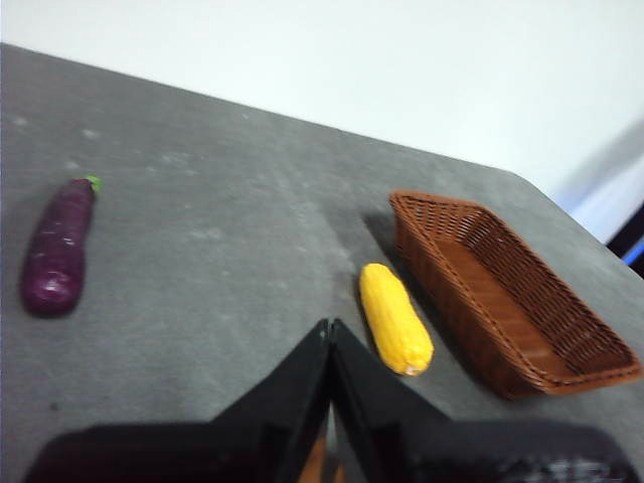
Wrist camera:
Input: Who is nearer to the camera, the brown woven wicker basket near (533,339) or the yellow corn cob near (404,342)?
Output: The yellow corn cob.
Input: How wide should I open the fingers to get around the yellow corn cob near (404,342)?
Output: 4.2 cm or so.
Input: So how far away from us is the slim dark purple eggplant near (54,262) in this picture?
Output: Maybe 29.8 cm.
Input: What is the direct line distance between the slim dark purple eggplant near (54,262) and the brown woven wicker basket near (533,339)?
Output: Approximately 48.4 cm.
